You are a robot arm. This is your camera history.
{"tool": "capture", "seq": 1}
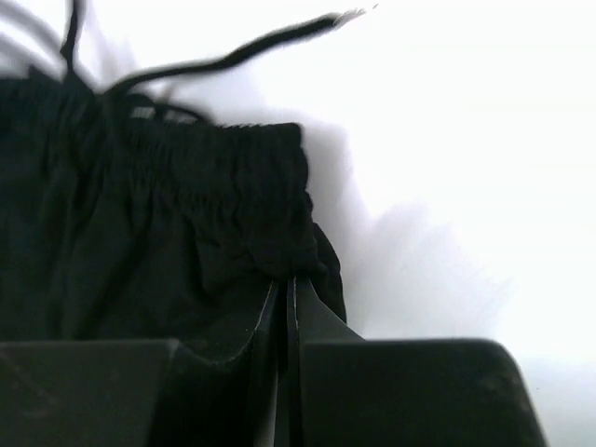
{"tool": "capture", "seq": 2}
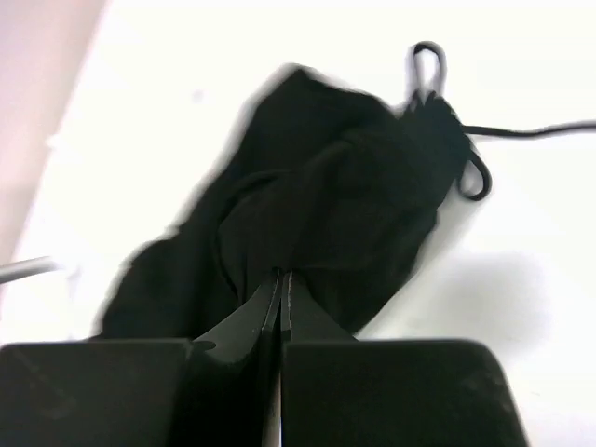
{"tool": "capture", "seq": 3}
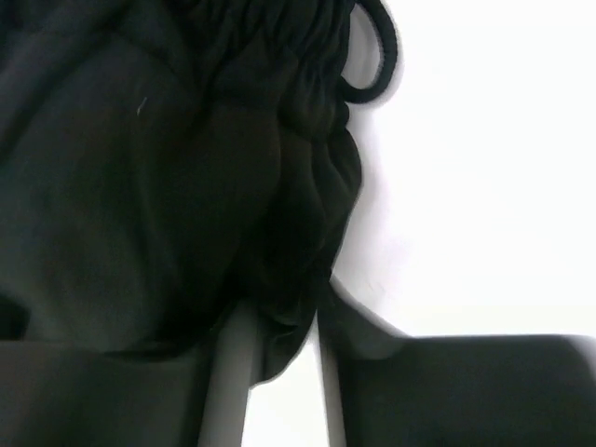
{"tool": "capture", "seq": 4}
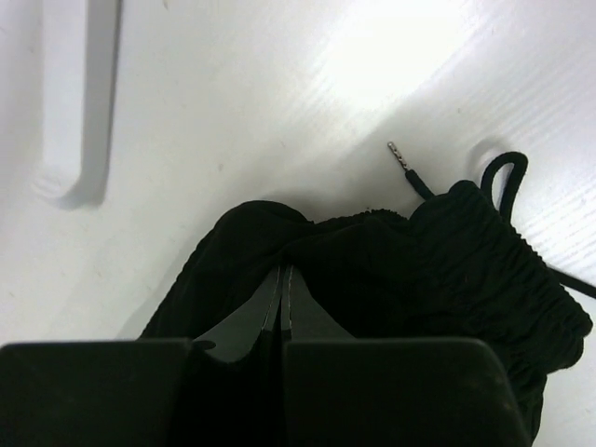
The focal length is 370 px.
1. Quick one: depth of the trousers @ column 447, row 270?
Roughly 15.3 cm.
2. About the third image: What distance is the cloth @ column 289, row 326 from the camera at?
Roughly 13.8 cm.
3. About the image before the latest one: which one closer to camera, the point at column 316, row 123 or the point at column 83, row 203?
The point at column 83, row 203.
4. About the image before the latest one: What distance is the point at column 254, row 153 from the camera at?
Roughly 12.1 cm.
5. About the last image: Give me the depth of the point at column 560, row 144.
Roughly 17.0 cm.
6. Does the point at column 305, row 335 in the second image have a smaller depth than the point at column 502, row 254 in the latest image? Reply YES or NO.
YES.
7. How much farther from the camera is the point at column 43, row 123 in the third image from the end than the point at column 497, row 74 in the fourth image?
33.7 cm.
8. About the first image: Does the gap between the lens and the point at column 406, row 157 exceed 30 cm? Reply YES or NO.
NO.
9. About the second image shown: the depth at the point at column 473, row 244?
Roughly 26.8 cm.
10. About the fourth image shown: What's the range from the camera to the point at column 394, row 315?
Roughly 15.3 cm.
